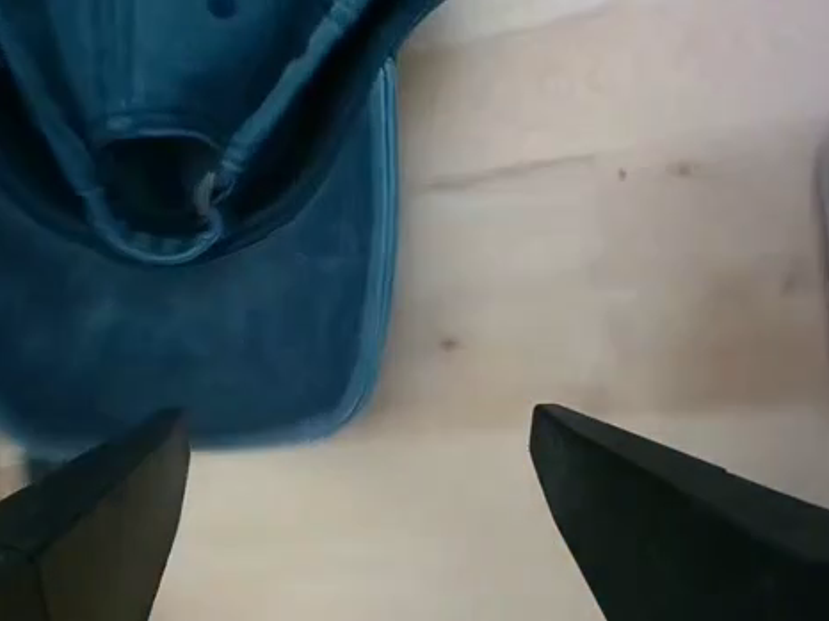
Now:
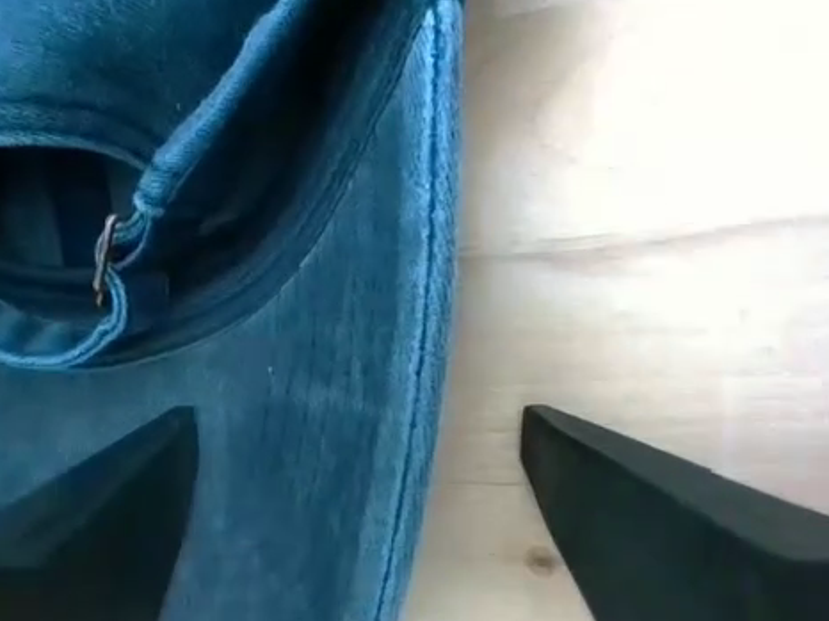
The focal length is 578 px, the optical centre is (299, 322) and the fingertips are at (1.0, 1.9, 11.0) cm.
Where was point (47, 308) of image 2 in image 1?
[159, 231]
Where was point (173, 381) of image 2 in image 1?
[242, 266]
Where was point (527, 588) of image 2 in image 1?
[441, 359]
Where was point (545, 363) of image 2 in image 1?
[454, 245]
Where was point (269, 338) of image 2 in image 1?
[304, 237]
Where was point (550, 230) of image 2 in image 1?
[453, 173]
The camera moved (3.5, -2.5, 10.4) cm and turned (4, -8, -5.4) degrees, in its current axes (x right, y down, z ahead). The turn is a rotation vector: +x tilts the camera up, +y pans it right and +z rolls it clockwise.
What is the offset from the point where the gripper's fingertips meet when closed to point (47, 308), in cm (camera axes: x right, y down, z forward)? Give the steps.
In image 1: (159, 231)
Lens distortion: small
With the camera's turn undone = (159, 231) rotated by (-4, 8, 5.4) degrees = (250, 265)
Disparity in x = 250 − 47 = 203 px
Pixels from centre = 250 − 299 = -49 px
Depth = (focal length × move right − pixels from centre × move ahead) ÷ disparity = (578 × 3.5 − (-49) × 10.4) ÷ 203 = (2023 − (-509.6)) ÷ 203 = 2532.6 ÷ 203 = 12.5 cm
Right of the camera = (x − centre x) × depth ÷ focal length = (47 − 299) × 12.5 ÷ 578 = -5.4 cm
Down from the camera = (y − centre y) × depth ÷ focal length = (308 − 322) × 12.5 ÷ 578 = -0.3 cm
Offset = (right, down, depth) − fingertips = (-5.4, -0.3, 12.5) − (1.0, 1.9, 11.0) = (-6.4, -2.2, 1.5) cm
Is that point where the fingertips would close? no
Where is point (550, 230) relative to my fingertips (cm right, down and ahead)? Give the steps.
In image 1: (453, 173)
Lens distortion: too large to triangulate
Depth by eye ≈ 10.9 cm
Right of the camera = (x − centre x) × depth ÷ focal length = (550 − 299) × 10.9 ÷ 578 = 4.7 cm
Down from the camera = (y − centre y) × depth ÷ focal length = (230 − 322) × 10.9 ÷ 578 = -1.7 cm
Offset = (right, down, depth) − fingertips = (4.7, -1.7, 10.9) − (1.0, 1.9, 11.0) = (3.7, -3.6, -0.1) cm
Is that point where the fingertips would close? no
